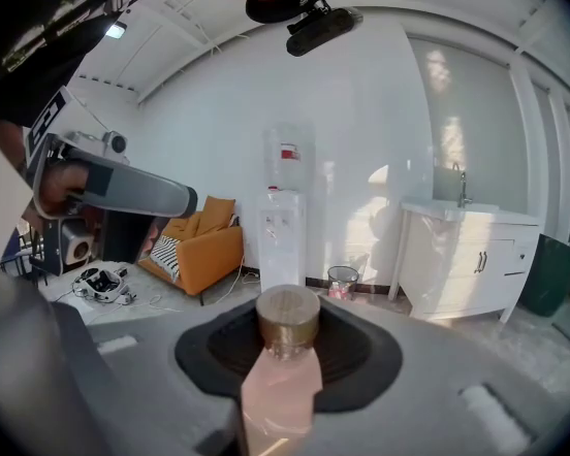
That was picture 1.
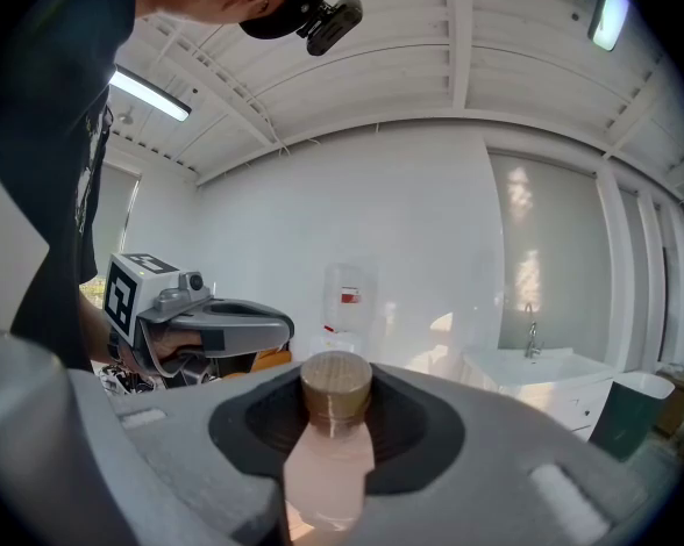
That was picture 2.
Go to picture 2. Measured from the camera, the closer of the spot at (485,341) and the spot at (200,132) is the spot at (485,341).
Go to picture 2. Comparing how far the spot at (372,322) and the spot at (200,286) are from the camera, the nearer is the spot at (200,286).
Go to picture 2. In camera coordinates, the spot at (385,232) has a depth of 1.36 m.
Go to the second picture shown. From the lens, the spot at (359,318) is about 1.24 m away.
